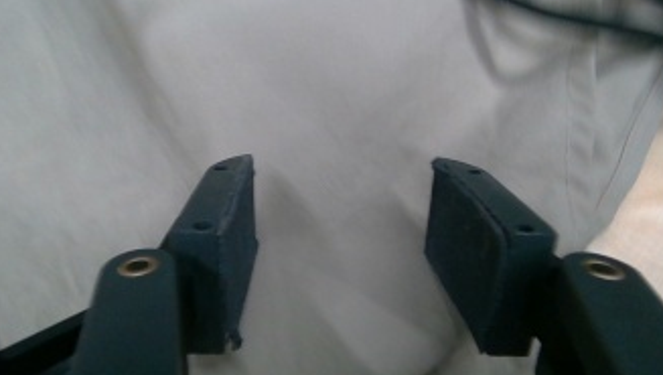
- The drawstring at (524,5) is less than 5.7 centimeters from camera, true?
A) No
B) Yes
- A) No
- Depth estimate for the spot at (374,276), please.
A) 21.1 centimeters
B) 30.2 centimeters
C) 14.7 centimeters
D) 10.2 centimeters
- D) 10.2 centimeters
- Tell me the distance from the viewpoint to the spot at (451,331).
A) 19.5 centimeters
B) 9.9 centimeters
C) 5.0 centimeters
D) 2.5 centimeters
- B) 9.9 centimeters
- What's the camera's distance to the spot at (469,185)?
A) 4.9 centimeters
B) 15.8 centimeters
C) 8.8 centimeters
D) 28.4 centimeters
- C) 8.8 centimeters
- Which is nearer to the camera, would you say: the spot at (588,226) or the spot at (424,37)?
A) the spot at (424,37)
B) the spot at (588,226)
- B) the spot at (588,226)
- Distance of the spot at (98,195) from the lens?
A) 12.3 centimeters
B) 20.7 centimeters
- A) 12.3 centimeters
- what depth is the spot at (33,47) at
A) 13.7 centimeters
B) 25.2 centimeters
- A) 13.7 centimeters
- I want to know how far the spot at (33,47) is from the drawstring at (524,5).
A) 15.9 centimeters
B) 29.7 centimeters
- A) 15.9 centimeters
